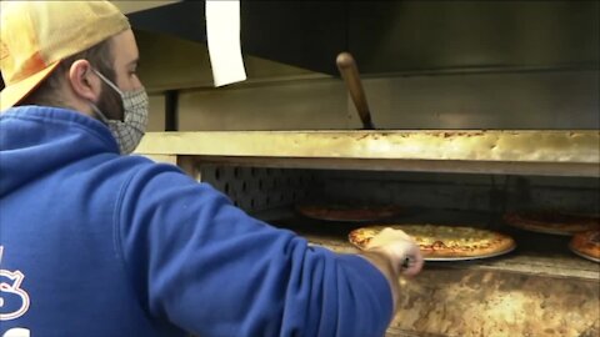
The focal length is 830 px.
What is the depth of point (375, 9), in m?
2.632
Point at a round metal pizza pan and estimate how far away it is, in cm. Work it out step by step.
Location: (469, 257)
Edges: (425, 260), (515, 247)
Apparent size = √((515 − 425)² + (260 − 247)²) = 91 px
Physical size ≈ 19.6 cm
Distance = focal length × physical size / apparent size = 830 × 19.6 / 91 = 178.8 cm
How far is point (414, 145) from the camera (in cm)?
156.2
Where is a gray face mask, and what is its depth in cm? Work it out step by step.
Location: (130, 117)
Edges: (101, 74), (131, 151)
Apparent size = √((131 − 101)² + (151 − 74)²) = 83 px
Physical size ≈ 14.9 cm
Distance = focal length × physical size / apparent size = 830 × 14.9 / 83 = 149.0 cm
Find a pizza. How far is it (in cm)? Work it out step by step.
Location: (443, 240)
Edges: (349, 234), (515, 245)
Apparent size = √((515 − 349)² + (245 − 234)²) = 166 px
Physical size ≈ 38.1 cm
Distance = focal length × physical size / apparent size = 830 × 38.1 / 166 = 190.5 cm
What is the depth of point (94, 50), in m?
1.379
